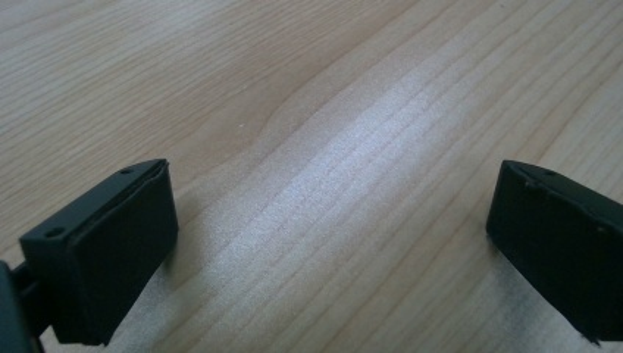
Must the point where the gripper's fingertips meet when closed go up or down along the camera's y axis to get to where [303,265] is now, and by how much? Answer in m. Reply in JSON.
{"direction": "down", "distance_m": 0.019}

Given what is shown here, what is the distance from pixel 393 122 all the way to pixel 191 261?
78 millimetres

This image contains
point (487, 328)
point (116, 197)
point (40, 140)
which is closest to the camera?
point (116, 197)

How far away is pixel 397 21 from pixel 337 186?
7.7 cm

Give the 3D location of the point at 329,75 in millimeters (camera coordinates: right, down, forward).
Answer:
(7, -37, 118)

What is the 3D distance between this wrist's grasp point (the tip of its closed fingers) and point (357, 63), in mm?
50

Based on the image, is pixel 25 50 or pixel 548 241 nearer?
pixel 548 241

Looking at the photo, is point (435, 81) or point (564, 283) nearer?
point (564, 283)

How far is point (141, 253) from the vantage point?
7.0 centimetres

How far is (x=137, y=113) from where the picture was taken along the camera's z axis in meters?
0.110

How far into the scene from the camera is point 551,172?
74 millimetres

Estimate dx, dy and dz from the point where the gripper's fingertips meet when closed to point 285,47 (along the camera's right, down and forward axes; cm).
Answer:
(-2.0, -5.6, 1.0)

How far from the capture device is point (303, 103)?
0.370 feet

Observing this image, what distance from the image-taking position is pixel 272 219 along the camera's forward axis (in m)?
0.096

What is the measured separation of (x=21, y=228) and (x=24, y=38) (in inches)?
3.12

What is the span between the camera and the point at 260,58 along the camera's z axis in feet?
0.396

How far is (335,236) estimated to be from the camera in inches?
3.72

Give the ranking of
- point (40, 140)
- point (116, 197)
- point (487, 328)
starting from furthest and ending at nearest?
1. point (40, 140)
2. point (487, 328)
3. point (116, 197)

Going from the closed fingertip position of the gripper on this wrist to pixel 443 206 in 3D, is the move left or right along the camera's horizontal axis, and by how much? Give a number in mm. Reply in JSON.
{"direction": "right", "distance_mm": 30}

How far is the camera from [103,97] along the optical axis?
4.45 inches

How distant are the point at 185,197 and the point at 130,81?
52mm

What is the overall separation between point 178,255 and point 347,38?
0.099 m

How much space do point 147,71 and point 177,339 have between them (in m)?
0.092

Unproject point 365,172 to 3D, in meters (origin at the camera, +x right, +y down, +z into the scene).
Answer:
(0.018, -0.001, 0.102)

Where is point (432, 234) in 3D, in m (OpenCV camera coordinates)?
(0.037, 0.017, 0.095)

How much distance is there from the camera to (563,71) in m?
0.119
